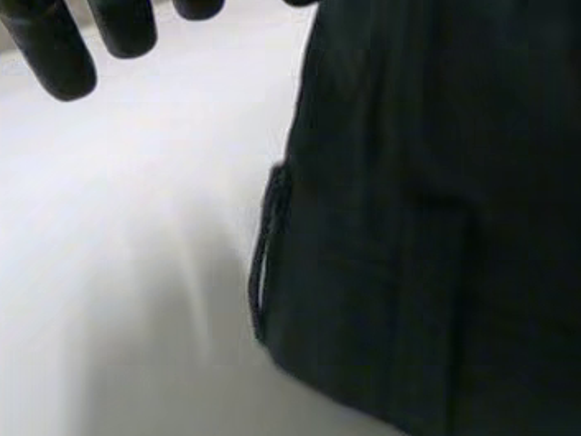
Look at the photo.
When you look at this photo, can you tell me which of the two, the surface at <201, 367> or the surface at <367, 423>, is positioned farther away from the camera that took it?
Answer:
surface at <201, 367>
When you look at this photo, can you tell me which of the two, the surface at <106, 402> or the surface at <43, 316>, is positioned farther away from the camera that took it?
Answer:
surface at <43, 316>
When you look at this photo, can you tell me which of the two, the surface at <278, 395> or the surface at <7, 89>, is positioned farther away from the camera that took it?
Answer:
surface at <7, 89>
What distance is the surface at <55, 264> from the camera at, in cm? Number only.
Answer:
28.7
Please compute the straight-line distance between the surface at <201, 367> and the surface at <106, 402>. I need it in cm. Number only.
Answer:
3.2
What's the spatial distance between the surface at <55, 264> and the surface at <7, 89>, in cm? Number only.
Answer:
31.3
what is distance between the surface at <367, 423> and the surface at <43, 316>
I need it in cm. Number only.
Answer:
14.3
